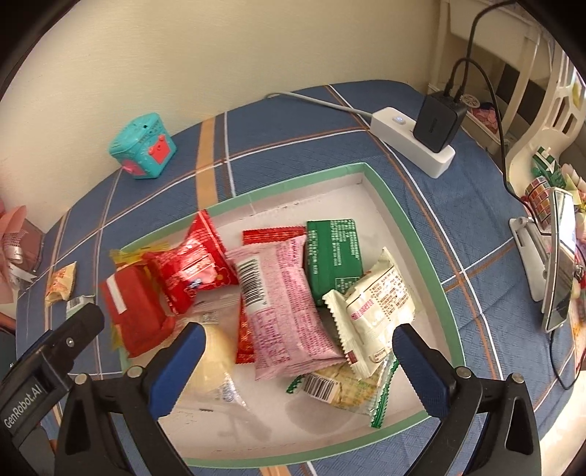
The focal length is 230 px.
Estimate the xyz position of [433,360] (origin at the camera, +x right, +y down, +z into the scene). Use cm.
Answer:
(5.3, 4.0, 6.9)

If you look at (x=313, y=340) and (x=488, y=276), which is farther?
(x=488, y=276)

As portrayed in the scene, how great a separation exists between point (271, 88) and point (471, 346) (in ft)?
1.540

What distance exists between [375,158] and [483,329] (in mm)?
226

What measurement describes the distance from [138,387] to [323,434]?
6.01 inches

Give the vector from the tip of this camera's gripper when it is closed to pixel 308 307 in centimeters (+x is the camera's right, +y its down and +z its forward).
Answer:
(0.6, -0.5, 1.1)

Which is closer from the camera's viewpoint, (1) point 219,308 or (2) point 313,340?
(2) point 313,340

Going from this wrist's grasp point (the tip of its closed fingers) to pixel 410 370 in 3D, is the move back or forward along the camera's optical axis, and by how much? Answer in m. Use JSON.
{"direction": "back", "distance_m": 0.050}

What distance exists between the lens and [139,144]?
0.733 ft

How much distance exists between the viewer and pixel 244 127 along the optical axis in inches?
11.53

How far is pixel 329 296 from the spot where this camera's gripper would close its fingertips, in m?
0.023

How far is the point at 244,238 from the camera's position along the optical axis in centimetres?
21.0

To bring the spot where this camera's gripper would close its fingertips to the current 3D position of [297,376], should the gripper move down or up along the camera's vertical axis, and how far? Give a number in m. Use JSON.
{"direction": "down", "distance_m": 0.059}

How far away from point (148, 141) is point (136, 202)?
0.092 meters

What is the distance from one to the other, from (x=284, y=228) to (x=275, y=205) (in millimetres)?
32

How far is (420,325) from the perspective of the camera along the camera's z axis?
0.165 m

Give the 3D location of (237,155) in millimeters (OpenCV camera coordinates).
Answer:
(-77, -133, 263)

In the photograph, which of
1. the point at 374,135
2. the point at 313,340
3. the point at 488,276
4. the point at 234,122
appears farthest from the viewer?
the point at 234,122

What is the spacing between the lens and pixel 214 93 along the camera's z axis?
29.2 cm

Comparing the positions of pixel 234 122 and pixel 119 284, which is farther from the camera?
pixel 234 122

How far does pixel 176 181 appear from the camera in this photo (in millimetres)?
263

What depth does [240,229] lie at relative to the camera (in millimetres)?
222

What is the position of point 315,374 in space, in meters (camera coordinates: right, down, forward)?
(0.013, 0.083, 0.144)

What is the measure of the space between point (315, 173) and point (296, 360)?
16.3cm

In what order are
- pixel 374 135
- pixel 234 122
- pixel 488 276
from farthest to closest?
pixel 234 122 > pixel 374 135 > pixel 488 276

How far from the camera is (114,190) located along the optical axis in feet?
0.968

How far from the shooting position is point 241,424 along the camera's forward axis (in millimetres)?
150
